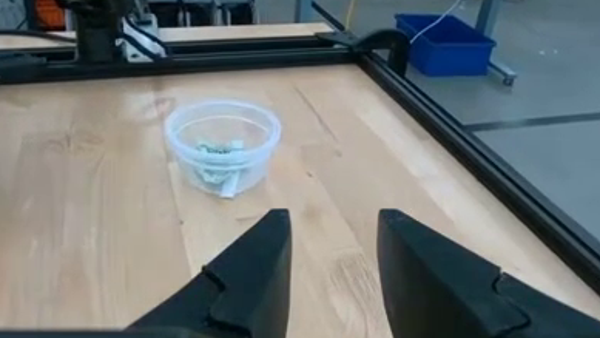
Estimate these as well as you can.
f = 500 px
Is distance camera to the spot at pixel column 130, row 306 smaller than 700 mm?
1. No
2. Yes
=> 2.
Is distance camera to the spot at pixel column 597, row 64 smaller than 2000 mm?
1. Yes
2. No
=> 2.
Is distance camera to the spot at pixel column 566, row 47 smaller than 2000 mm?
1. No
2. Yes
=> 1.
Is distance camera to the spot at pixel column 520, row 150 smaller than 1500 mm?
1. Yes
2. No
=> 2.
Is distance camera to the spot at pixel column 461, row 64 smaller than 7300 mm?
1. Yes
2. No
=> 1.
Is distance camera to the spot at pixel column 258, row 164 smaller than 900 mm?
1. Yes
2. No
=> 1.
